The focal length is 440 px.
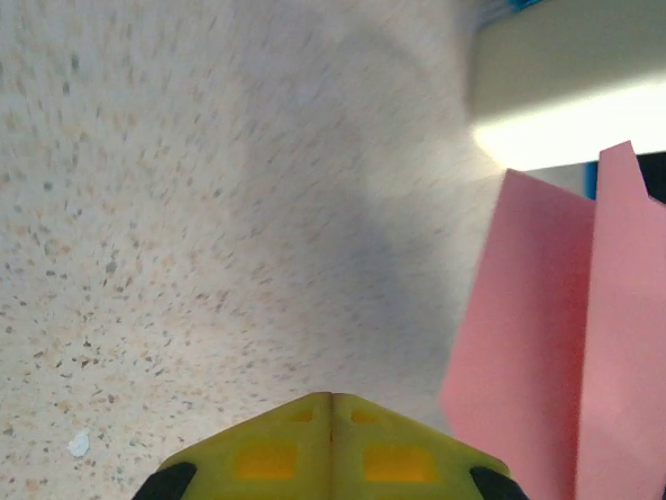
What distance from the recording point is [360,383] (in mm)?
286

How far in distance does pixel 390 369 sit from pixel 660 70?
28.4cm

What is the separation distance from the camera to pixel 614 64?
0.329 metres

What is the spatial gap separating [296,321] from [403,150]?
0.160 meters

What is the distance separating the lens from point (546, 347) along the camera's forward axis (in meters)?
0.175

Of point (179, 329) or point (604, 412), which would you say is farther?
point (179, 329)

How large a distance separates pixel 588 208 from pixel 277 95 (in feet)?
0.553

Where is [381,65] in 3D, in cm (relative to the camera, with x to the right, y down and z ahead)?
(3.5, -13.3, 31.8)

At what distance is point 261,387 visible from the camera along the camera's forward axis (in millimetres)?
231

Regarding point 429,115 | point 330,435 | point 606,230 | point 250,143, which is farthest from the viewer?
point 429,115

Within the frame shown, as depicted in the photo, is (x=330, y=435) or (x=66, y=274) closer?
(x=330, y=435)

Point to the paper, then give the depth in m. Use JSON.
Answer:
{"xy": [573, 348], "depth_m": 0.173}

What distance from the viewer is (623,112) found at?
0.350 m

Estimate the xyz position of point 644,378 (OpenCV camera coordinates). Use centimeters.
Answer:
(11.7, 4.9, 16.5)

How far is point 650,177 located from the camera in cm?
66.4

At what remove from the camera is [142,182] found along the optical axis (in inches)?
7.57

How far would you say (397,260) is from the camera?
1.053ft

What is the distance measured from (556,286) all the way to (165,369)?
0.562ft
